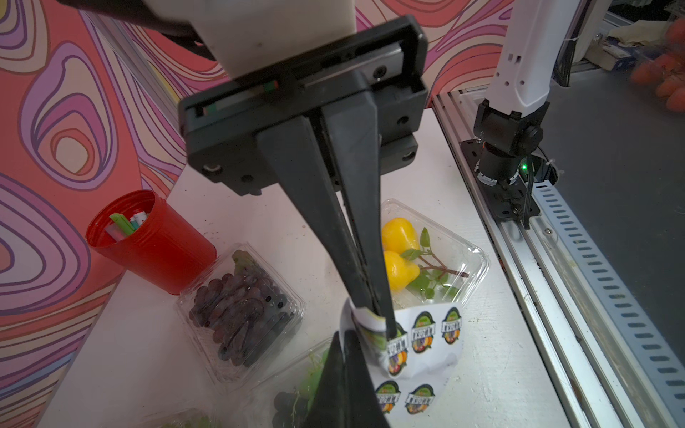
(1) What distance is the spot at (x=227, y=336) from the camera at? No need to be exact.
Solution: That's 31 centimetres.
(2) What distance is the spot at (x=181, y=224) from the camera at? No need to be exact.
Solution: That's 40 centimetres.
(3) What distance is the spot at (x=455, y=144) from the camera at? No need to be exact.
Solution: That's 53 centimetres.
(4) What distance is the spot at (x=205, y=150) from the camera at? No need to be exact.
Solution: That's 9 centimetres.
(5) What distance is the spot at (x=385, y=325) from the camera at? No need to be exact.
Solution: That's 9 centimetres.
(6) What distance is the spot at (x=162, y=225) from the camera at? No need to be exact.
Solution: That's 37 centimetres.
